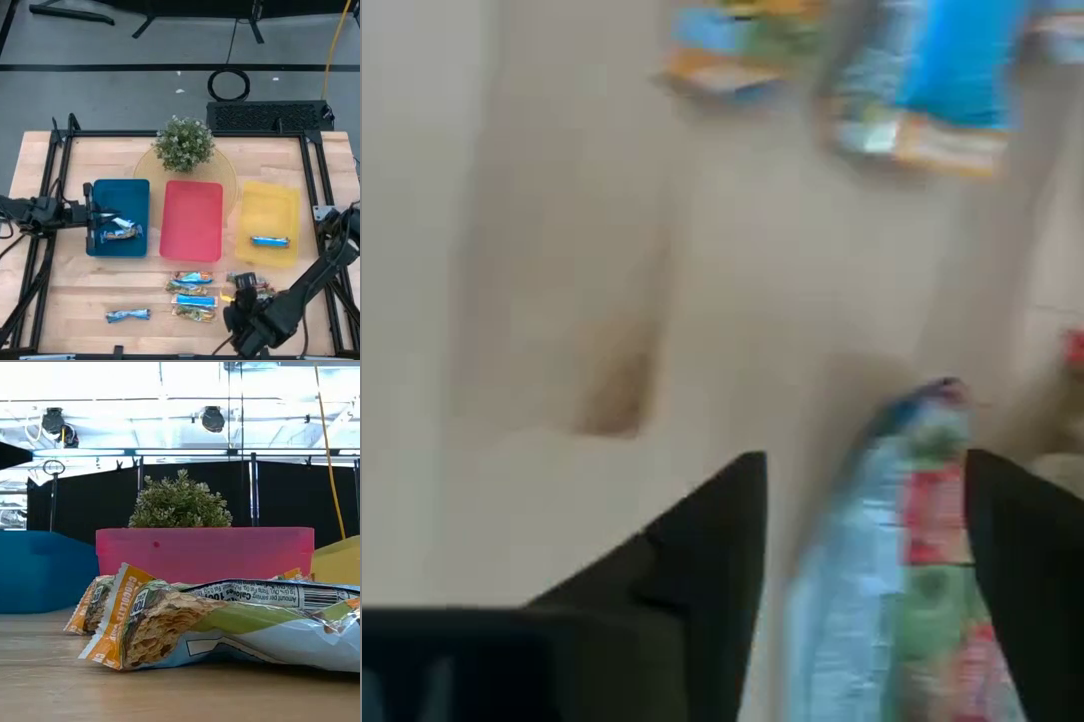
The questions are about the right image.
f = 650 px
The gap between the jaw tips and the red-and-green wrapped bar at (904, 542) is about 5.8 centimetres.
